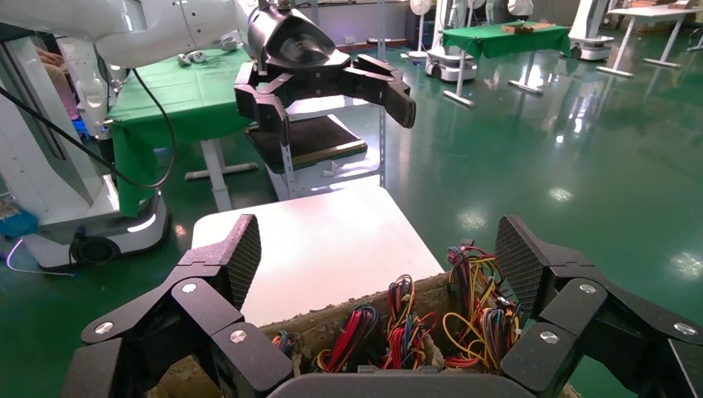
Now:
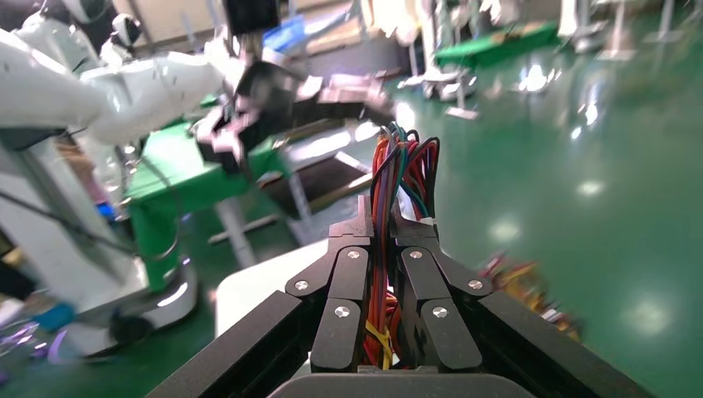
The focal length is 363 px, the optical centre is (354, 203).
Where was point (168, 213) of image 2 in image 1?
[151, 141]
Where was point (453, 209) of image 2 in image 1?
[431, 190]
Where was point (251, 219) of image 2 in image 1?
[231, 162]
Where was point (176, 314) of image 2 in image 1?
[143, 243]
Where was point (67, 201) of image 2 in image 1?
[42, 108]
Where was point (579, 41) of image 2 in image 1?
[584, 49]
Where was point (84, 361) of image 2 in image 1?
[41, 273]
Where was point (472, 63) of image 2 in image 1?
[478, 49]
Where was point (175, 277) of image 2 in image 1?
[146, 206]
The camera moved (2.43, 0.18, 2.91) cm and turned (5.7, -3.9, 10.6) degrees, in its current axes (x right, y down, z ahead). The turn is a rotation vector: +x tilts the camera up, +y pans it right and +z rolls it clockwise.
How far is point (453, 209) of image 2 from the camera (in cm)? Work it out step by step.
Match in image 1: (431, 190)
Lens distortion: small
With the camera's turn undone = (431, 190) rotated by (-5.7, 3.9, -10.6) degrees = (457, 210)
Disparity in x = 457 - 453 = 4 px, too small to triangulate
Depth: about 215.2 cm
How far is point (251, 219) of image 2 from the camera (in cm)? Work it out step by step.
Match in image 1: (231, 162)
Lens distortion: small
With the camera's turn undone = (231, 162) rotated by (-5.7, 3.9, -10.6) degrees = (256, 219)
Disparity in x = 256 - 251 = 5 px, too small to triangulate
Depth: about 273.0 cm
